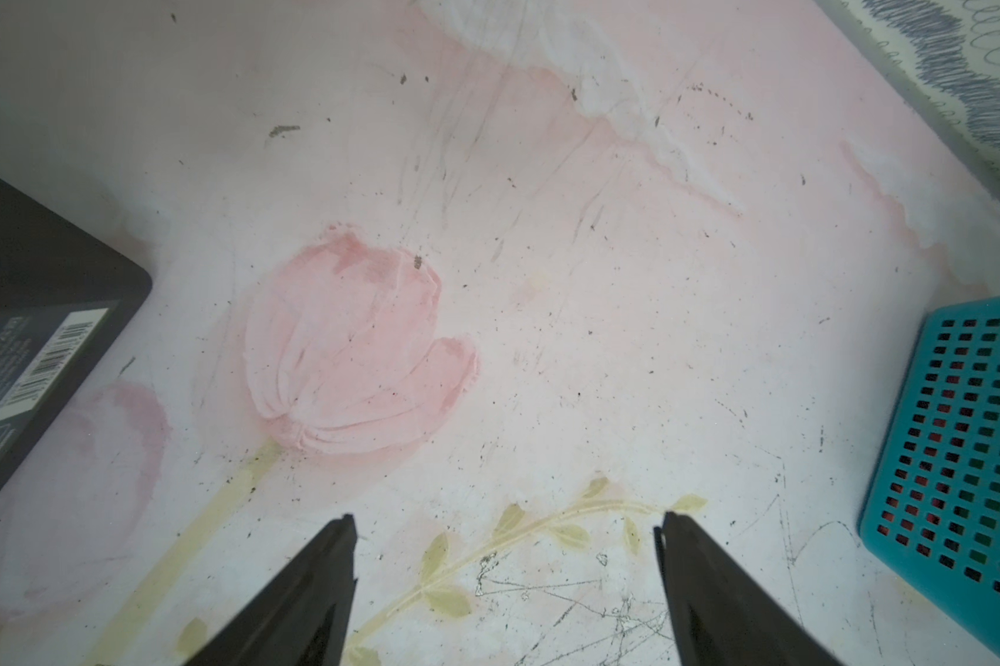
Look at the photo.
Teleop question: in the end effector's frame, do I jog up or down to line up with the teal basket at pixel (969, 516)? down
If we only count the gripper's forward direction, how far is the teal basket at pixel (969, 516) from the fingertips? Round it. 12 cm
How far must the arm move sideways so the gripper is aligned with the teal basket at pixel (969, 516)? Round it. right by 31 cm
